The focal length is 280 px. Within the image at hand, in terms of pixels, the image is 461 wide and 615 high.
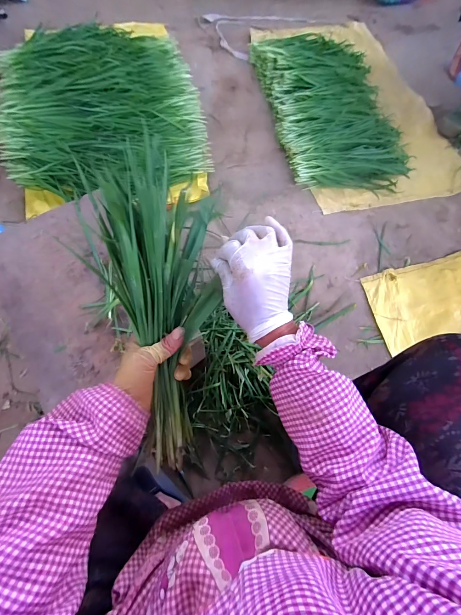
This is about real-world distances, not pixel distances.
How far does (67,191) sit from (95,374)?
0.638 metres

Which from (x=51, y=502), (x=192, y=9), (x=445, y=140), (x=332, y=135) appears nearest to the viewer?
(x=51, y=502)

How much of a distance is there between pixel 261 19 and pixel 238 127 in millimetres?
716

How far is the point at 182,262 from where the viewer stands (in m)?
0.348

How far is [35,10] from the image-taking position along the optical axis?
1317mm

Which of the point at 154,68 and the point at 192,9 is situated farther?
the point at 192,9

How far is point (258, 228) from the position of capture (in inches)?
12.75

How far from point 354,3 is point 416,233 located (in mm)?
1299

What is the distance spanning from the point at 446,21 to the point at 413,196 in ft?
3.822

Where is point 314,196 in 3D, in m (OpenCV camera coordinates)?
(0.271, -0.358, 0.919)

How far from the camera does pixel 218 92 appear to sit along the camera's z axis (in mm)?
1069

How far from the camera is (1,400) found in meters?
0.670

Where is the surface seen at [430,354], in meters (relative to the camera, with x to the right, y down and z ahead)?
(0.233, 0.055, 0.330)

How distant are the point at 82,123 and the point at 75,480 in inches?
36.90

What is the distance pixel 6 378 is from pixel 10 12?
1.690 m

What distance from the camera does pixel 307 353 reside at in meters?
0.311

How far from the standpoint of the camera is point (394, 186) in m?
0.942

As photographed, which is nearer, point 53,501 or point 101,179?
point 53,501

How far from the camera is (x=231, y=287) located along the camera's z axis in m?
0.312

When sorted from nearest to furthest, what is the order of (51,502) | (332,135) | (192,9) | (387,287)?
(51,502)
(387,287)
(332,135)
(192,9)

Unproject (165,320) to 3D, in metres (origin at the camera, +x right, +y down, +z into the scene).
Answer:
(-0.079, 0.016, 0.348)

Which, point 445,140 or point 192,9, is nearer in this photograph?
point 445,140

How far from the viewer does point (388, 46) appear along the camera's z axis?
1.317 meters
